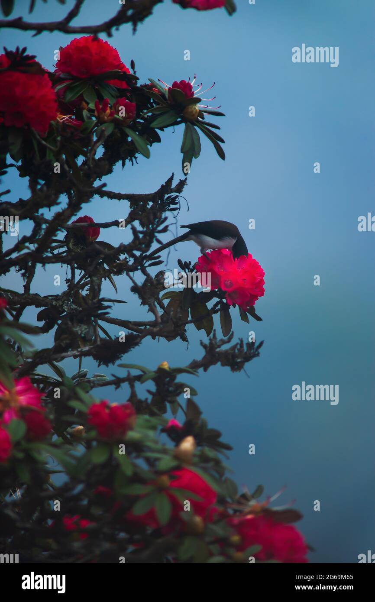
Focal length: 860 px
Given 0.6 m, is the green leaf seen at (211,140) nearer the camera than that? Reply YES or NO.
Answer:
NO
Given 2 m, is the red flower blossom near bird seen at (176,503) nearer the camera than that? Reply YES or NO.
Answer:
YES
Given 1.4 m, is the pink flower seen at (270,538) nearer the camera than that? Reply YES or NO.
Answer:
YES
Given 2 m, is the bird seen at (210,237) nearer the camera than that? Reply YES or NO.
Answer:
YES
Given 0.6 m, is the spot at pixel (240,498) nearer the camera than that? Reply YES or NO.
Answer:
NO
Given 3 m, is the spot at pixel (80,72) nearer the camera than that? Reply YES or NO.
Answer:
YES
